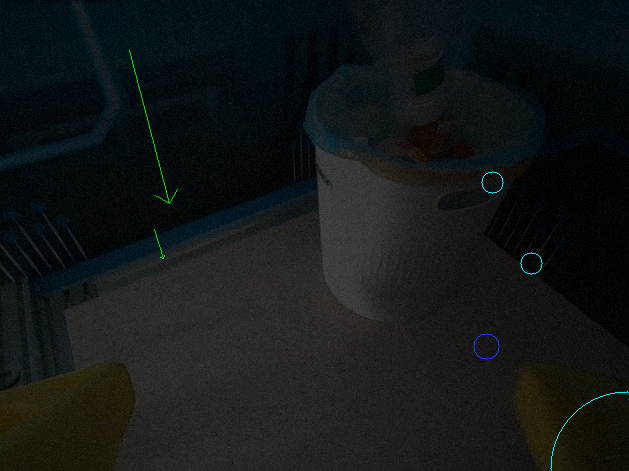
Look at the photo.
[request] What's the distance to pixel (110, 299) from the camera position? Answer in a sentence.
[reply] The camera is 0.613 metres from pixel (110, 299).
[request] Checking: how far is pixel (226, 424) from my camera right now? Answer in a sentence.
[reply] I'd say 0.483 metres.
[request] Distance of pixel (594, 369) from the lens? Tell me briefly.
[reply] 0.540 metres or so.
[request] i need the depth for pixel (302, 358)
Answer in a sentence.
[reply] It's roughly 0.548 metres from the lens.
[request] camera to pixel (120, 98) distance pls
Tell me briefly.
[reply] Looks like 0.553 metres.
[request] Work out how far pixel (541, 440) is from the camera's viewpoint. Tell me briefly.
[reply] Roughly 0.083 metres.
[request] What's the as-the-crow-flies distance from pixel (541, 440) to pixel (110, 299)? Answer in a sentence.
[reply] It's about 0.654 metres.
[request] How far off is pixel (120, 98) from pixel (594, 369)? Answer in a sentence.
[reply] It comes to 0.782 metres.
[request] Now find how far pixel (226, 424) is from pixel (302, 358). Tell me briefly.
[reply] Looks like 0.131 metres.
